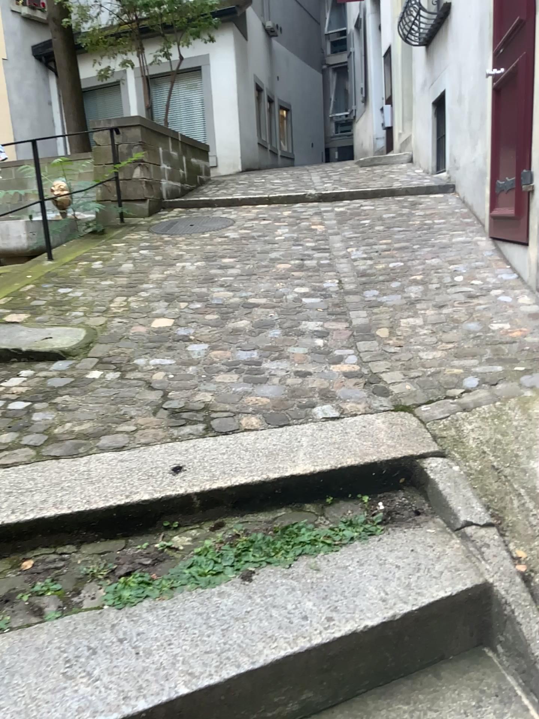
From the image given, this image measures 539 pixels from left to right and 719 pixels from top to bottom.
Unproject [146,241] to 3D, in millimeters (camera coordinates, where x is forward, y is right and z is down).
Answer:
(4516, -927, -834)

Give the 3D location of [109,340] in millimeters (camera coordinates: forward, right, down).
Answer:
(2811, -749, -55)

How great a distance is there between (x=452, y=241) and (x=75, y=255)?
259 cm

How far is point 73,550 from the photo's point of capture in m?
1.52

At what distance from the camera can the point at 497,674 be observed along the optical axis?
1.29 metres

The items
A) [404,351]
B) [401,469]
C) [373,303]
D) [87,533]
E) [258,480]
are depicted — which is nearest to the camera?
[87,533]

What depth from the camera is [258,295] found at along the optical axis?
3.26m

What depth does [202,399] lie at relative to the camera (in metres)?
2.18

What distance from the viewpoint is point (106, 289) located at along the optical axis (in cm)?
349

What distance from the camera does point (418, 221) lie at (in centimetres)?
451

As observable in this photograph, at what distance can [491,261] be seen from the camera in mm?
3379

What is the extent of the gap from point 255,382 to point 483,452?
889mm

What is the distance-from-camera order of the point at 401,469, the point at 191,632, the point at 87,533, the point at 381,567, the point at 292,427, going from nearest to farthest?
the point at 191,632 < the point at 381,567 < the point at 87,533 < the point at 401,469 < the point at 292,427

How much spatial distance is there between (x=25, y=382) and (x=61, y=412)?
41 centimetres

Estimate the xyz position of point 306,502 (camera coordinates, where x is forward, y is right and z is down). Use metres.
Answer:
(1.71, 0.11, 0.43)

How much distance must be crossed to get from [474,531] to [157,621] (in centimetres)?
79

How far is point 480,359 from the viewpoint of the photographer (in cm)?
229

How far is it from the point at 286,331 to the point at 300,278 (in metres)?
0.78

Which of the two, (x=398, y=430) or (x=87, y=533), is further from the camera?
(x=398, y=430)

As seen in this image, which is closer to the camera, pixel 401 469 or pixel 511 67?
pixel 401 469

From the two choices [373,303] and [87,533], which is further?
[373,303]

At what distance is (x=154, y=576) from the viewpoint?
1.41 m

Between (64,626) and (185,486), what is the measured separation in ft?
1.61
